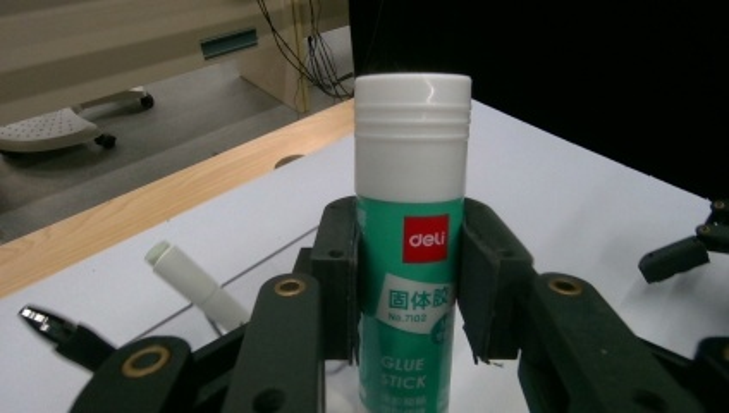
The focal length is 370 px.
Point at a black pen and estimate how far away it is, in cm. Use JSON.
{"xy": [81, 346], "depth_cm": 13.1}
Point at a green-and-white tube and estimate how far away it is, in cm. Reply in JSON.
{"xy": [411, 105], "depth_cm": 7.6}
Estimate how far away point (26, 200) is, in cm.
130.7
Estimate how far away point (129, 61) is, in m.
1.189
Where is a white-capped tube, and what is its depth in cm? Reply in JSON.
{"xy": [176, 267], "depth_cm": 14.4}
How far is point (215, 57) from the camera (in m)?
1.375
